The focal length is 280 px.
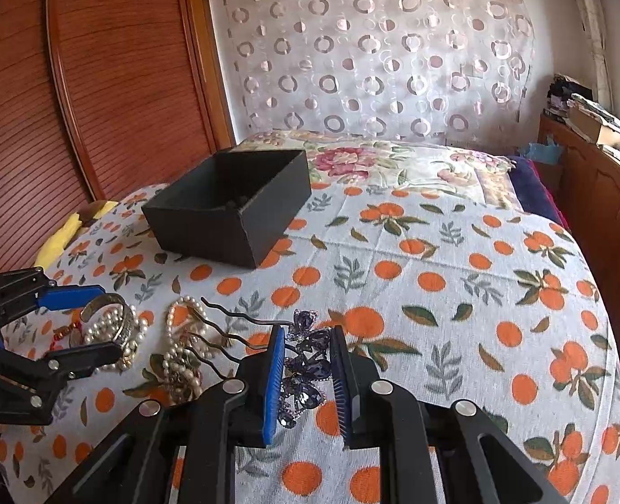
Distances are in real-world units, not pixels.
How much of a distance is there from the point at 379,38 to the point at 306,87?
2.231 ft

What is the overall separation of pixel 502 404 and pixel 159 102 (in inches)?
52.24

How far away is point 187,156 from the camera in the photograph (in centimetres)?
116.0

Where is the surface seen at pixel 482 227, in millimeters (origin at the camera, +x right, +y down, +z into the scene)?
(169, -26, 232)

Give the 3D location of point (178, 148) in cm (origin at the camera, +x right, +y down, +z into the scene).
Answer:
(-59.7, -47.8, 109.3)

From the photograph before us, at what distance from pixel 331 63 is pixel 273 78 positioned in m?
0.47

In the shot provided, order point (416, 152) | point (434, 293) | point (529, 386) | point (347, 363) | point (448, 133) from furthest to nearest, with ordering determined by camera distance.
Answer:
point (448, 133) > point (416, 152) > point (434, 293) > point (529, 386) > point (347, 363)

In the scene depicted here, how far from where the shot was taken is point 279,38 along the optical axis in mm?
1614

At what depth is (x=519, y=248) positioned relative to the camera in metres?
0.20

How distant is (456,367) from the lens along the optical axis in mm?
136

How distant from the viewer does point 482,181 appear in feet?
2.87

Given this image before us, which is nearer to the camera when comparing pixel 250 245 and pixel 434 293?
pixel 434 293

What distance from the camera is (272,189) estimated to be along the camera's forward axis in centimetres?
22.4

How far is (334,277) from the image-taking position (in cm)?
20.7

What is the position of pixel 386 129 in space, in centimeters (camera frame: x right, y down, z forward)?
(57.3, -92.4, 186.2)

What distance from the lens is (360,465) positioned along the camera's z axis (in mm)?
103

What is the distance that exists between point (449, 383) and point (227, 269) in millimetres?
190

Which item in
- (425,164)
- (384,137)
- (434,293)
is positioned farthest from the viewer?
(384,137)

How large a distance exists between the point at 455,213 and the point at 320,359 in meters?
0.22

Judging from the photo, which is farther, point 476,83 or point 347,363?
point 476,83

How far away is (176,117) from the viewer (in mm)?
1042

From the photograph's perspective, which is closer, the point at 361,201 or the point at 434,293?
the point at 434,293

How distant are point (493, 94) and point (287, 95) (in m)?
1.55
